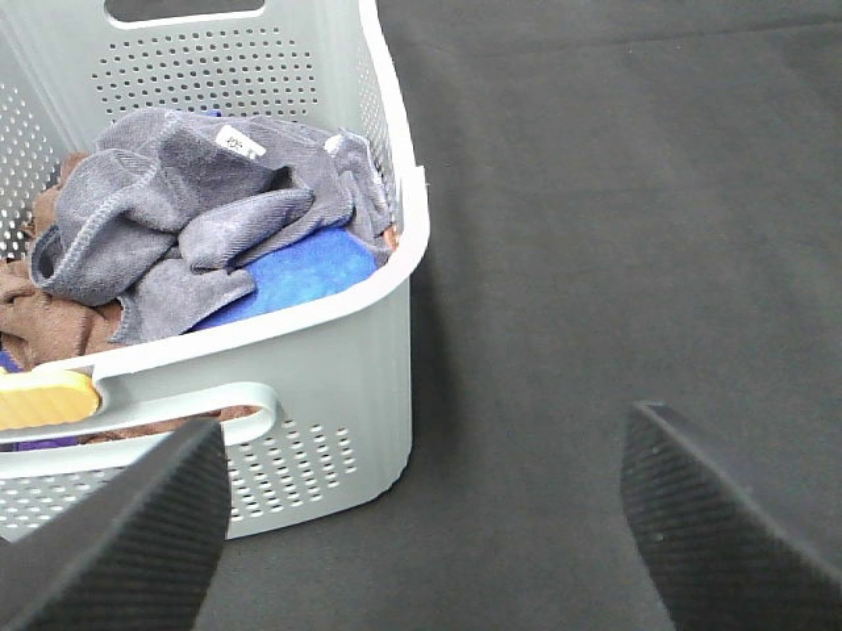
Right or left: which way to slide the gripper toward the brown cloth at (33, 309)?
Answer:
Left.
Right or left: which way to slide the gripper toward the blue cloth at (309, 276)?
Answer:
Left.
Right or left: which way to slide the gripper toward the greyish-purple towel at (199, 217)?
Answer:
Left.
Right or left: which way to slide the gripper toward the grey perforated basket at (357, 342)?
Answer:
Left.
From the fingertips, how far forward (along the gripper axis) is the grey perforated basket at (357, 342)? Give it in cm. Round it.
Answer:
~12 cm.
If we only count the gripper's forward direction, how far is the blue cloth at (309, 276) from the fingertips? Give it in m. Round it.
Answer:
~0.27 m.
